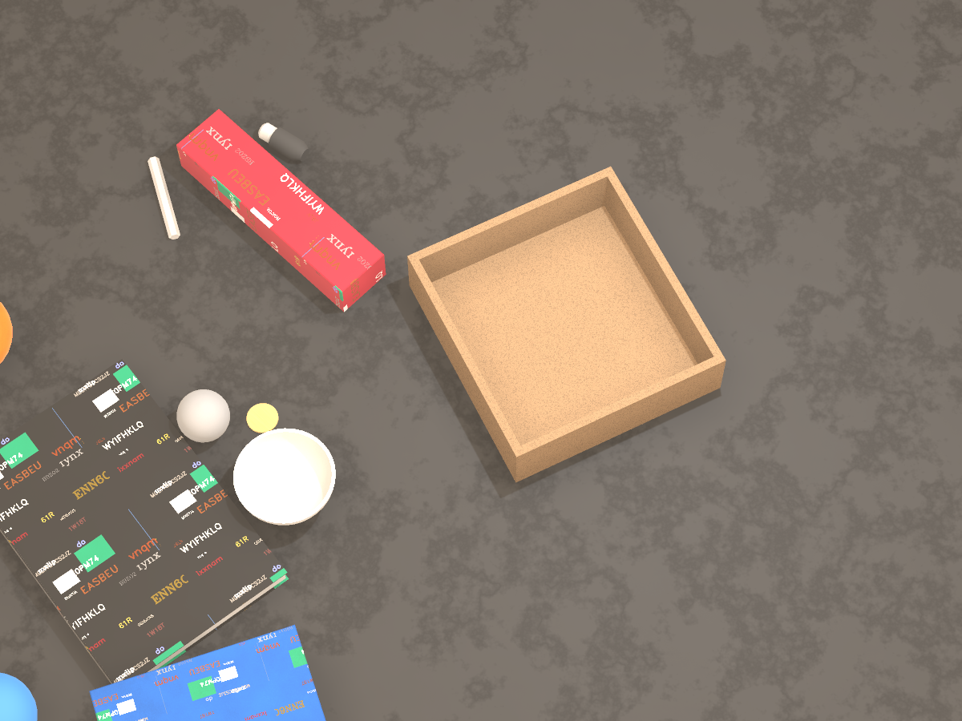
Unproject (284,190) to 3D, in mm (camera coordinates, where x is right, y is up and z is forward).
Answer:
(-164, 142, 1998)

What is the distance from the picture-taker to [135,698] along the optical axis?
179.2 cm

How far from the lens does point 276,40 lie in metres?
2.103

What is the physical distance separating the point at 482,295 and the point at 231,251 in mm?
215

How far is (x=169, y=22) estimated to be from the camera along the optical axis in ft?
6.927

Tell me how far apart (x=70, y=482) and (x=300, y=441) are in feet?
0.609

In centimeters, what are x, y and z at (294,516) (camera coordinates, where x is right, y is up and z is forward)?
(-14.8, -12.4, 190.8)

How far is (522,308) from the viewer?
6.526 feet

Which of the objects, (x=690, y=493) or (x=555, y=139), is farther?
(x=555, y=139)

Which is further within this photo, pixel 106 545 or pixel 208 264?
pixel 208 264

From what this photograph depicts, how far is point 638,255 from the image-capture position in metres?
1.996

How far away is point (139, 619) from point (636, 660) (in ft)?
1.271

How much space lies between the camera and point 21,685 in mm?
1810

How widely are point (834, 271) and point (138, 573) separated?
0.626 metres

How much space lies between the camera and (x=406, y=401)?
195.8 centimetres

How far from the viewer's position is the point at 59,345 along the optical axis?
1.980 metres
